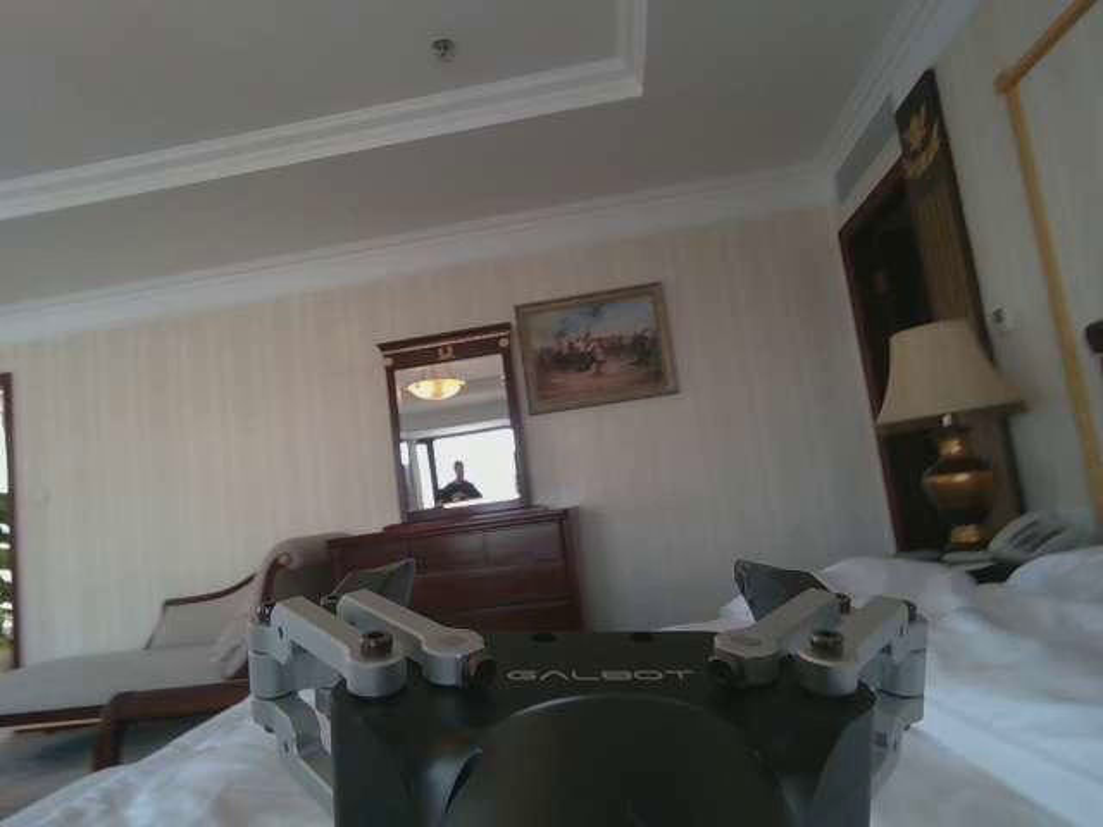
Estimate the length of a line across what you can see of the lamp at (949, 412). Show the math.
Real size ≈ 58.9 cm
Endpoints: (934, 504), (964, 321)
Size in pixels = √((964 − 934)² + (504 − 321)²) = 185 px
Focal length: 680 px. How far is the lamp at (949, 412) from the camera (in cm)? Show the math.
Distance = focal length × real size ÷ size in pixels = 680 × 58.9 ÷ 185 = 216.5 cm
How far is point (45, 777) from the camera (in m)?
2.91
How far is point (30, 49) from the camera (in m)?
2.18
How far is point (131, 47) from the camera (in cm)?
223.5
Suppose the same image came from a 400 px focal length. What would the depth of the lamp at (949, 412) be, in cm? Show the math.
Distance = focal length × real size ÷ size in pixels = 400 × 58.9 ÷ 185 = 127.4 cm
